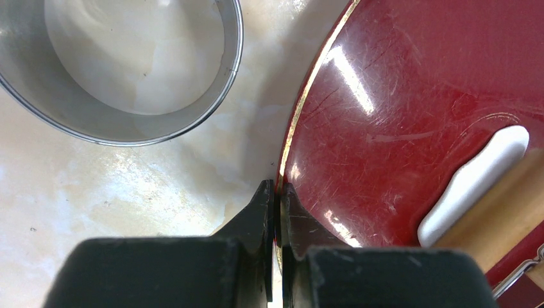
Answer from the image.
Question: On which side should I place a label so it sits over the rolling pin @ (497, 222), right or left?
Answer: right

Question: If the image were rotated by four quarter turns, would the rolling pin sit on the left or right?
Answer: right

